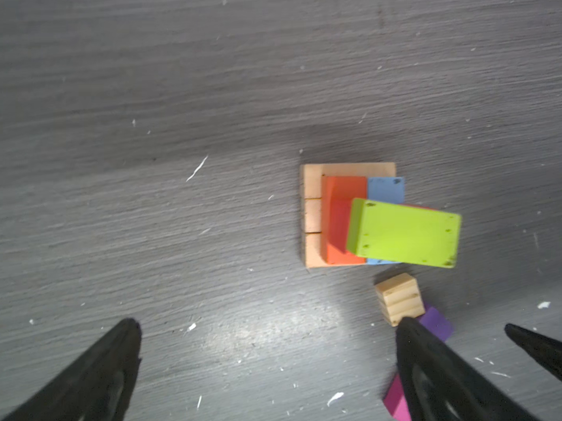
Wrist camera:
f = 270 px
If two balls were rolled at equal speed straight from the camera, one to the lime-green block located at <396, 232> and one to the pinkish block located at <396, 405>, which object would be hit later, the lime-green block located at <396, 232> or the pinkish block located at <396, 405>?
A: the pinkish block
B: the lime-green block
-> A
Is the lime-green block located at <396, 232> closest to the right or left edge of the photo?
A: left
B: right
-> B
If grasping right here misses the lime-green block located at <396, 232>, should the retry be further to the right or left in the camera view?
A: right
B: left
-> A
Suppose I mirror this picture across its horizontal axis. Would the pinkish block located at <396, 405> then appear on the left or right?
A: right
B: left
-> A
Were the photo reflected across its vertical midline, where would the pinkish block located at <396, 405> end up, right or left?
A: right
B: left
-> B
